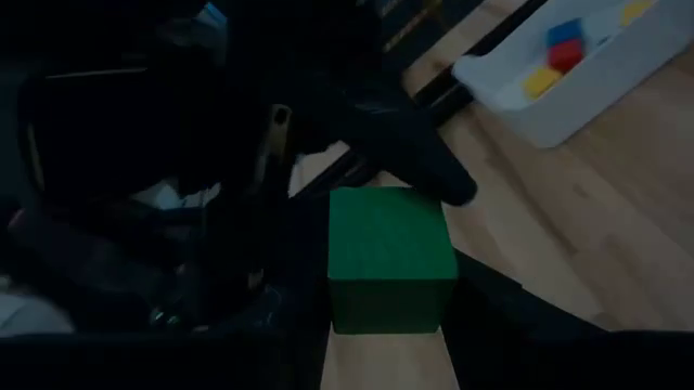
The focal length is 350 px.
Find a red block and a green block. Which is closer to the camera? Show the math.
Red block: pixel (567, 52), depth ≈ 38.9 cm
Green block: pixel (392, 259), depth ≈ 8.3 cm
Depths: 8.3 < 38.9
Closer to the camera: green block
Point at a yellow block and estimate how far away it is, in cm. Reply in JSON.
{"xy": [545, 77], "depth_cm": 38.8}
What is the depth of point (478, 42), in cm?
50.7
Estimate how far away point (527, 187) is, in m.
0.370
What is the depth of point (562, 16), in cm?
42.7
